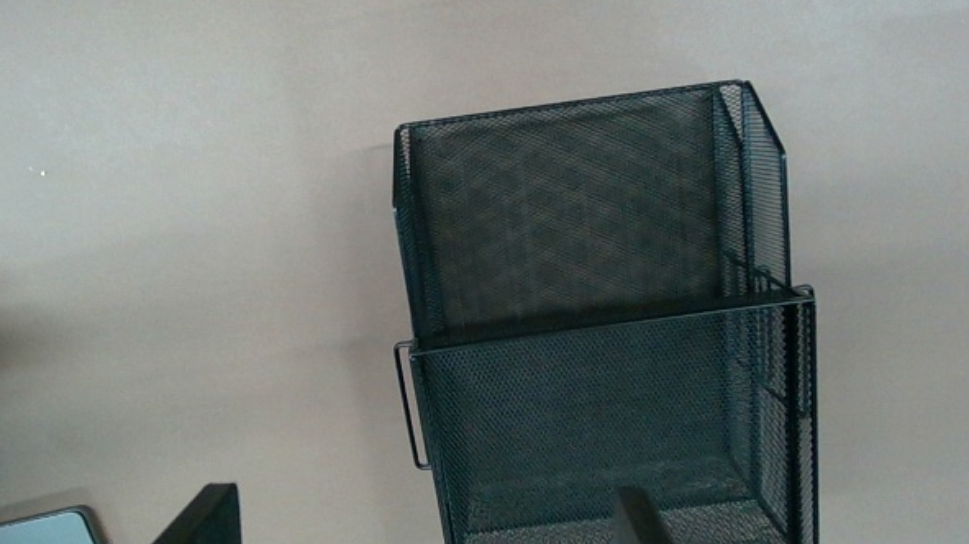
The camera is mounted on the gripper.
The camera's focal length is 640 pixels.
1. How far away is the basket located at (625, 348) from the hand's fingertips? I need it in centimeters. Round it.
40 cm
